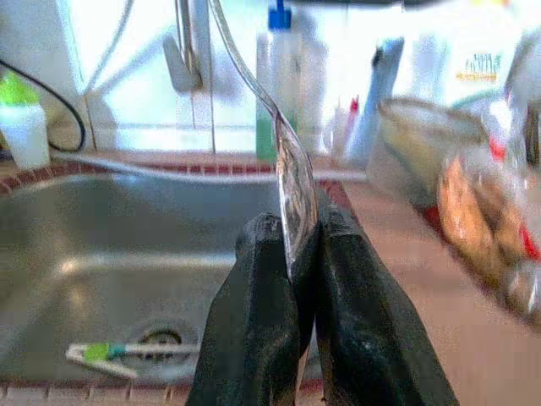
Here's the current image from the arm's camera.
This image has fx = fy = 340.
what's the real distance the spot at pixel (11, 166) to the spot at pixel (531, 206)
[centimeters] ~58.0 cm
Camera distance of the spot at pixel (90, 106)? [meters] ~0.514 m
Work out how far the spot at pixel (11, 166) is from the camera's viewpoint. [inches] ~17.8 in
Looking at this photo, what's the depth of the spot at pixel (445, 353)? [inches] ~7.5 in
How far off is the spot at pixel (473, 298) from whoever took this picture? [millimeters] ~234 mm
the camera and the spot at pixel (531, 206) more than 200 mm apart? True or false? true
